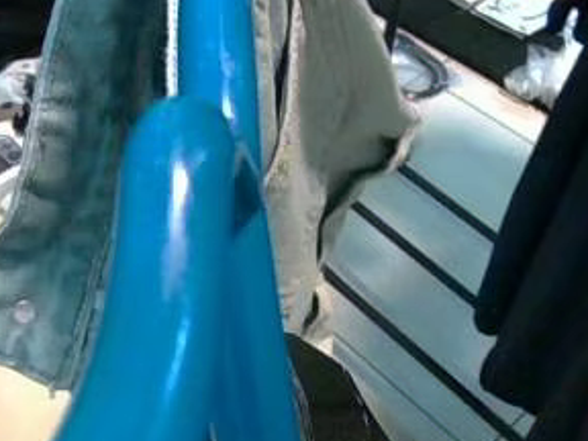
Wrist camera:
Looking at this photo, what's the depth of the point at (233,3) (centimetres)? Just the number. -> 10.7
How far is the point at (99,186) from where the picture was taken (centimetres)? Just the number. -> 24.0
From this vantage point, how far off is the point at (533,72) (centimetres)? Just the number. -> 162.4
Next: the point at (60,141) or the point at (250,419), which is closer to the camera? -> point at (250,419)
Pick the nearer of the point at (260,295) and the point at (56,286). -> point at (260,295)
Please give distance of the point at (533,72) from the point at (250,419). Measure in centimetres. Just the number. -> 164.5
